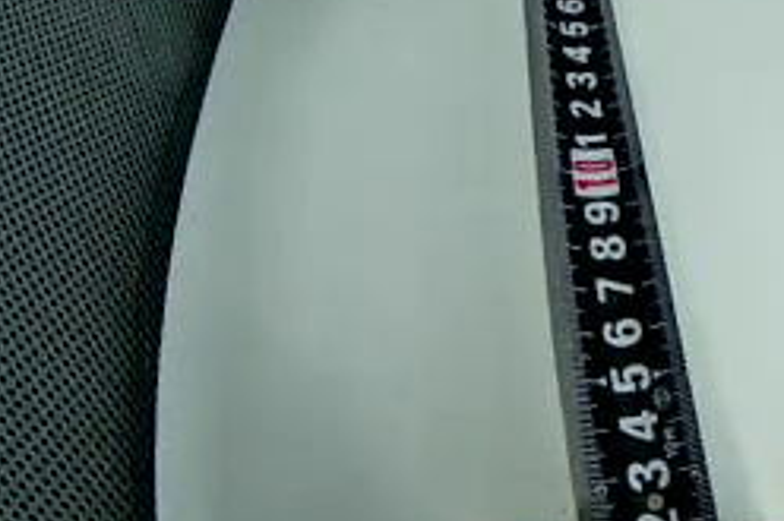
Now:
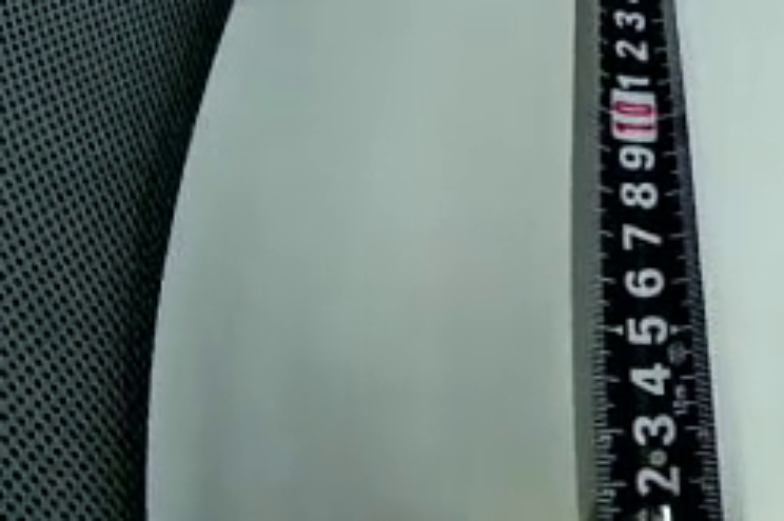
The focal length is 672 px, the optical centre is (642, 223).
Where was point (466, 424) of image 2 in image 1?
[462, 476]
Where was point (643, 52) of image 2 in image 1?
[597, 109]
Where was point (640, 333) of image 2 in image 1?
[623, 382]
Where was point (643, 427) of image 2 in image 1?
[637, 474]
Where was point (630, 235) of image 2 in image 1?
[603, 287]
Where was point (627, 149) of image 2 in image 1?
[591, 205]
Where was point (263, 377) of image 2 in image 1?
[264, 449]
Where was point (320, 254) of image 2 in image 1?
[309, 326]
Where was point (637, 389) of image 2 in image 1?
[627, 437]
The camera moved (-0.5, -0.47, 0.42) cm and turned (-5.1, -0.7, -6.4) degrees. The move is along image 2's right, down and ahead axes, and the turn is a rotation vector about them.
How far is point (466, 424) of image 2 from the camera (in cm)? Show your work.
Same point in image 1: (462, 476)
Lens distortion: too large to triangulate
Depth ≈ 13.6 cm
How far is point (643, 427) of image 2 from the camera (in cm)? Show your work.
Same point in image 1: (637, 474)
Lens distortion: too large to triangulate
Depth ≈ 12.4 cm
